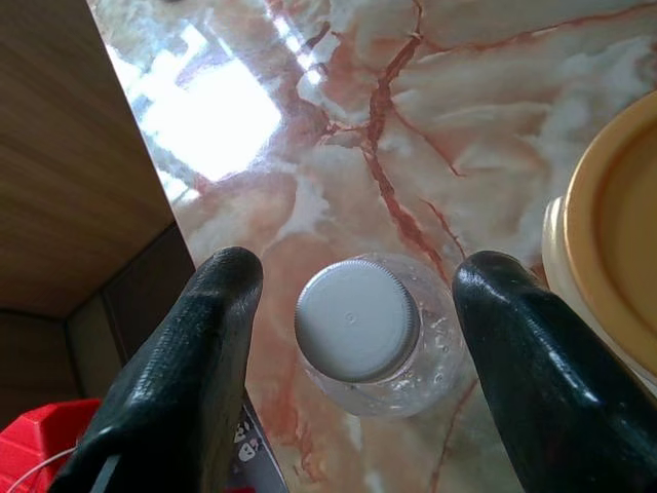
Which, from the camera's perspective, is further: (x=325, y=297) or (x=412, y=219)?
(x=412, y=219)

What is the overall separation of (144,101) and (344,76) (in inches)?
7.76

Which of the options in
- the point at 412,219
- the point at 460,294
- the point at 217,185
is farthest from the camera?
the point at 217,185

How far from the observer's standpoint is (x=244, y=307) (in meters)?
0.087

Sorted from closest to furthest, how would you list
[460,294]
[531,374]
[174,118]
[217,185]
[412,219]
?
1. [531,374]
2. [460,294]
3. [412,219]
4. [217,185]
5. [174,118]

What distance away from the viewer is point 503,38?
0.241 m

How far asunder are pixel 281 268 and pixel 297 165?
69mm

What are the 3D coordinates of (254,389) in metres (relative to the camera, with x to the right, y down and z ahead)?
(-0.039, 0.076, 0.220)

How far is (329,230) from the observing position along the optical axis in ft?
0.781

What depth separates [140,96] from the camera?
0.377m

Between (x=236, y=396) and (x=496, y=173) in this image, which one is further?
(x=496, y=173)

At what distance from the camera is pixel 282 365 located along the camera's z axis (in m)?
0.218

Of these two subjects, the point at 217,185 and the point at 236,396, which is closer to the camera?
the point at 236,396

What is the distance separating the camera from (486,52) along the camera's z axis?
24.2 centimetres

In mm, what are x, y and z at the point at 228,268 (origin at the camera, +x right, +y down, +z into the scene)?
(-22, 5, 91)

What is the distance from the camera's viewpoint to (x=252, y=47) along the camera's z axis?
1.098 feet

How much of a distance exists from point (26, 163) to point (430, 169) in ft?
3.523

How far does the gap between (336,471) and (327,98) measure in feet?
0.720

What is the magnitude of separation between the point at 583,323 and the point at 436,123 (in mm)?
188

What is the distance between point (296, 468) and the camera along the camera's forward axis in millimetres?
196

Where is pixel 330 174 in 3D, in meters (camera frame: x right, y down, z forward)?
(0.001, -0.043, 0.253)

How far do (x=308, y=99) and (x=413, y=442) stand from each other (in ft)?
0.716

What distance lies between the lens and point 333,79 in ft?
0.930
